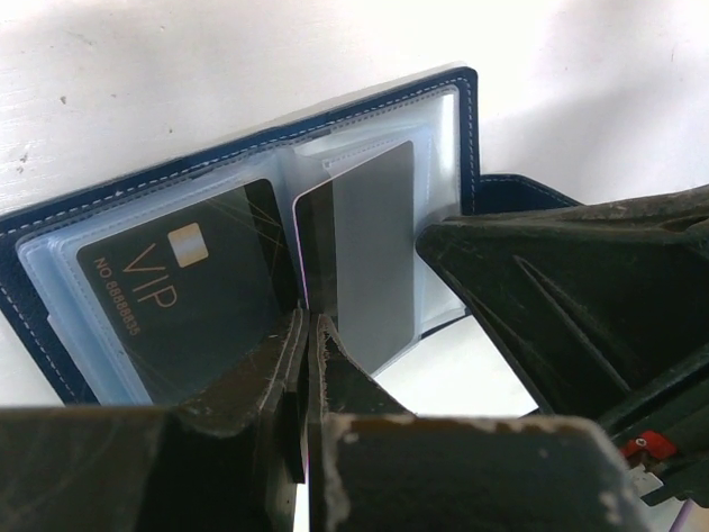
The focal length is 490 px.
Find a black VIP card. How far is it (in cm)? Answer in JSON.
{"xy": [191, 278], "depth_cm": 13.6}
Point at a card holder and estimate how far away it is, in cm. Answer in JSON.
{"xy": [19, 250], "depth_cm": 12.1}
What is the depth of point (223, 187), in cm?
13.3
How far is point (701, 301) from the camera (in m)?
0.118
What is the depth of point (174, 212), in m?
0.127
